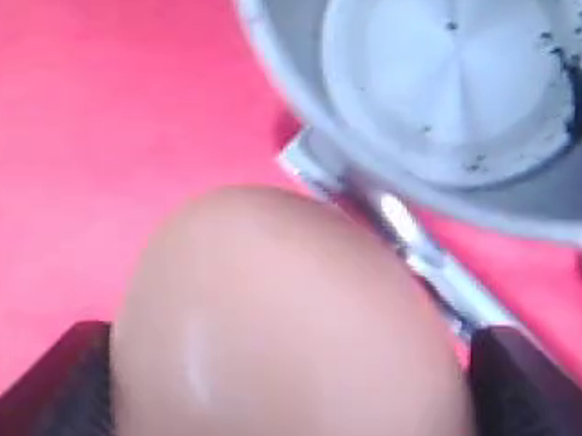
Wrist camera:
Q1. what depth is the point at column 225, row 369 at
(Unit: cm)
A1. It's about 9.9 centimeters away.

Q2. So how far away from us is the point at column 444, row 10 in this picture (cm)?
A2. Depth: 17.8 centimeters.

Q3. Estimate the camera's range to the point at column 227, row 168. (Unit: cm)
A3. 17.6 centimeters or so.

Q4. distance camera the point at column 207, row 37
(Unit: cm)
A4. 17.6 centimeters from the camera.

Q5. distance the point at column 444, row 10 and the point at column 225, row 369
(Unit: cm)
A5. About 10.6 centimeters.

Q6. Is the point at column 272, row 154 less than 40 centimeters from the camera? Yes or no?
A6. yes

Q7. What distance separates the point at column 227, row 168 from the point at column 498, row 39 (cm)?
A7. That's roughly 6.0 centimeters.

